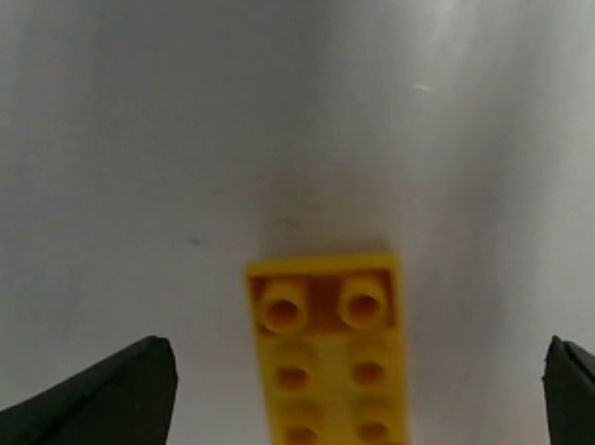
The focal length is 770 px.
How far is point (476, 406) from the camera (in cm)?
19.4
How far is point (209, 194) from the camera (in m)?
0.163
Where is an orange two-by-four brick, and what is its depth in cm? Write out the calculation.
Location: (330, 373)
Endpoints: (262, 383), (404, 371)
Size in the image = sqrt((404 - 262)^2 + (383 - 371)^2) = 143 px
Physical size: about 3.0 cm
Depth = focal length * physical size / size in the image = 770 * 3.0 / 143 = 16.2 cm
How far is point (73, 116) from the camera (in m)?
0.153
